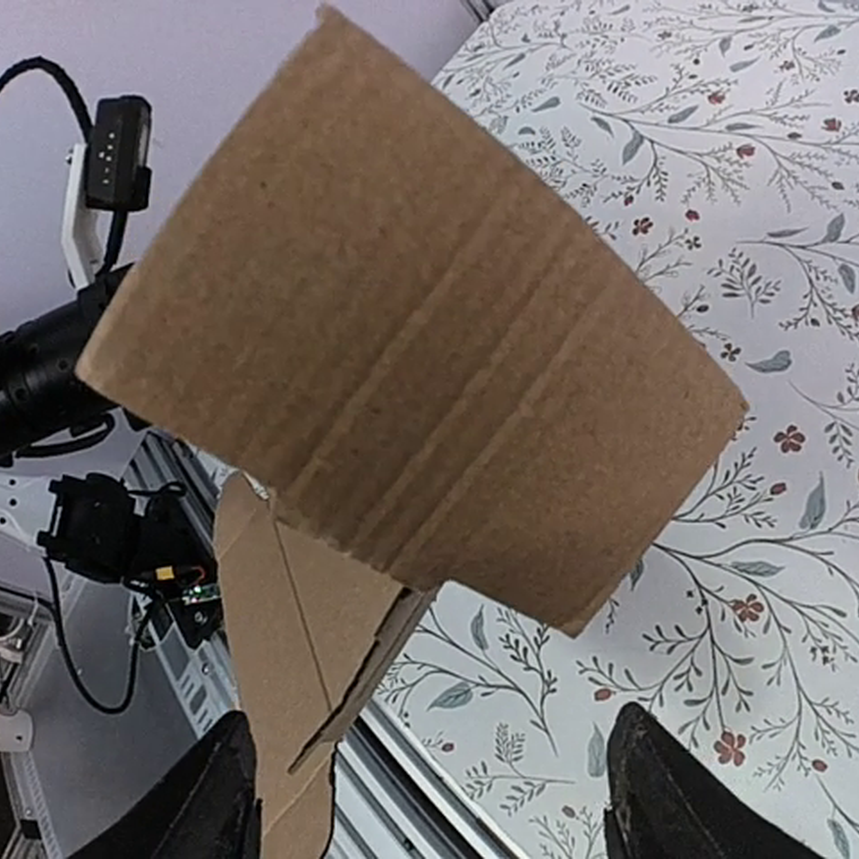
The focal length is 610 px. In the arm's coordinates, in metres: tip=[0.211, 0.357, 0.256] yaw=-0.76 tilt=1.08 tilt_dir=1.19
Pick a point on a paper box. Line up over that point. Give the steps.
Paper box: at (371, 314)
Spot straight below the gripper: (701, 719)
Error right in the picture ≈ 0.026 m (as if seen from straight overhead; perspective puts the point's pixel left of the landing spot)
Error up in the picture ≈ 0.044 m
Picture right, in the arm's axes = (cos(yaw), sin(yaw)) = (cos(-0.76), sin(-0.76)) = (0.725, -0.689)
Picture up, in the arm's axes = (-sin(yaw), cos(yaw)) = (0.689, 0.725)
Move = error right · picture right + error up · picture up = 0.026 · (0.725, -0.689) + 0.044 · (0.689, 0.725) = (0.049, 0.014) m
New position = tip + move = (0.211, 0.357) + (0.049, 0.014) = (0.260, 0.371) m
Distance to move = √(0.049² + 0.014²) = 0.051 m
Lined up already (within 0.02 m)? 0.051 ≥ 0.02, so no
